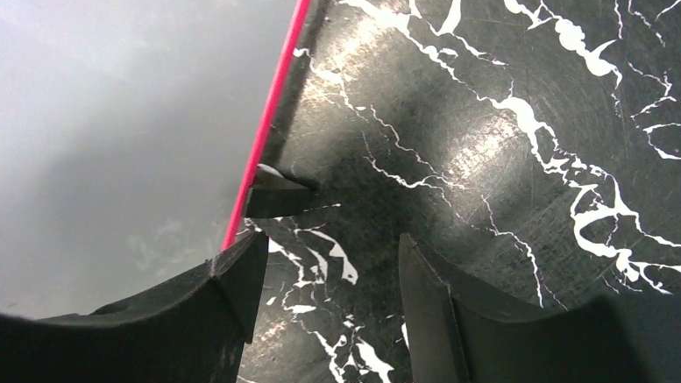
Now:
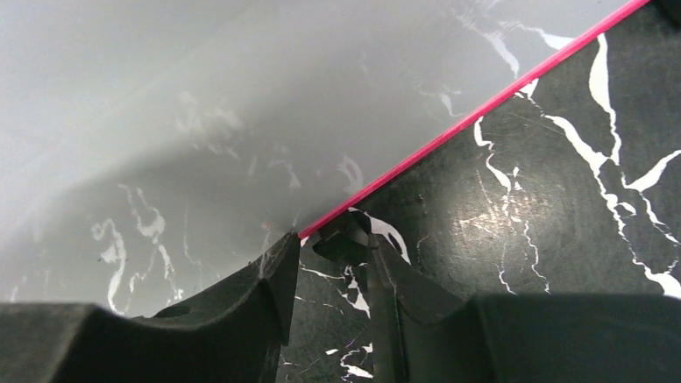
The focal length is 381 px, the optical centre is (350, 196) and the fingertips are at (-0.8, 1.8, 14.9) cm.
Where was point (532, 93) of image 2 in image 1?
out of view
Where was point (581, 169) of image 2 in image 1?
[393, 36]
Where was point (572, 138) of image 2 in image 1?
[371, 11]
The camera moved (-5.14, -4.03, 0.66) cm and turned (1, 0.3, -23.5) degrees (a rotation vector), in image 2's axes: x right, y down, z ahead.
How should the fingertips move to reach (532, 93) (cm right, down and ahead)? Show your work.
In image 1: out of view, so can't triangulate
Estimated depth ~ 14.9 cm
Right of the camera = (x - centre x) * depth / focal length = (532 - 350) * 14.9 / 381 = 7.1 cm
Down from the camera = (y - centre y) * depth / focal length = (93 - 196) * 14.9 / 381 = -4.0 cm
Offset = (right, down, depth) - fingertips = (7.1, -4.0, 14.9) - (-0.8, 1.8, 14.9) = (7.9, -5.8, 0.0) cm
Would closing now pinch that exact spot? no
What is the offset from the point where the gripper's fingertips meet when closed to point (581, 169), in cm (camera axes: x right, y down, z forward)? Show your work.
In image 1: (393, 36)
Lens distortion: small
With the camera's turn undone = (393, 36) rotated by (-1, -0.3, 23.5) degrees = (449, 73)
Shift in x = 449 - 581 = -132 px
Pixels from centre = 449 - 350 = 99 px
Depth = (focal length * move right - pixels from centre * move ahead) / shift = (381 * (-5.14) - 99 * 0.66) / (-132) = (-1958.34 - 65.34) / (-132) = -2023.68 / (-132) = 15.3 cm
Right of the camera = (x - centre x) * depth / focal length = (581 - 350) * 15.3 / 381 = 9.3 cm
Down from the camera = (y - centre y) * depth / focal length = (169 - 196) * 15.3 / 381 = -1.1 cm
Offset = (right, down, depth) - fingertips = (9.3, -1.1, 15.3) - (-0.8, 1.8, 14.9) = (10.1, -2.9, 0.4) cm
Would closing now pinch that exact spot? no
